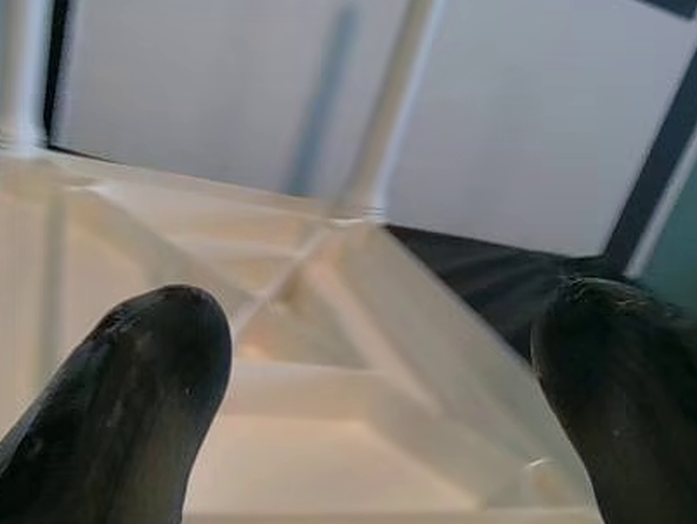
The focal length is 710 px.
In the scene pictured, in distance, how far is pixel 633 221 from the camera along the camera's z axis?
108.1 centimetres

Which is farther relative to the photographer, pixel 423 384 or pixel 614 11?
pixel 614 11

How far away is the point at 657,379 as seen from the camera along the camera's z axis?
0.240 ft

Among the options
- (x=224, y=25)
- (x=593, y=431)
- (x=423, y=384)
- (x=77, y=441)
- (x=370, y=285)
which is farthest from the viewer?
(x=224, y=25)

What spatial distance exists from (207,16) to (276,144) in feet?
0.542

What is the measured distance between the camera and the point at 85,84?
76.9 cm

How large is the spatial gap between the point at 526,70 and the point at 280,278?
56.3 centimetres

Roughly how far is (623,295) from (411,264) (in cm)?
54.5

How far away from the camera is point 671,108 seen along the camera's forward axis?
40.16 inches

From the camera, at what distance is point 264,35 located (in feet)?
2.648

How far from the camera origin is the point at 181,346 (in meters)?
0.087

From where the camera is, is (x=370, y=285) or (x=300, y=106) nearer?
(x=370, y=285)

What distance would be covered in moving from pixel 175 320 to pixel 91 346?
0.014 m

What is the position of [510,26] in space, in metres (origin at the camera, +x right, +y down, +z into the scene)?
(0.200, -0.290, 0.884)

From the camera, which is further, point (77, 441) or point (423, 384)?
point (423, 384)

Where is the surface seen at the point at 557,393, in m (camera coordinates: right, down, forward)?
(0.029, 0.018, 0.098)

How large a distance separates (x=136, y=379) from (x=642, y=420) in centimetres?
5.4

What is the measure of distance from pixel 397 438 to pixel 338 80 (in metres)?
0.548

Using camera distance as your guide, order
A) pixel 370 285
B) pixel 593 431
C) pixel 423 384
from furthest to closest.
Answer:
pixel 370 285 > pixel 423 384 > pixel 593 431

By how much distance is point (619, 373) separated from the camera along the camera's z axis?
0.081 meters

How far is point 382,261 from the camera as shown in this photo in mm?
638

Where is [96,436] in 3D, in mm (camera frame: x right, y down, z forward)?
(-23, 16, 64)

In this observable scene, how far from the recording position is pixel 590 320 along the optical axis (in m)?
0.089
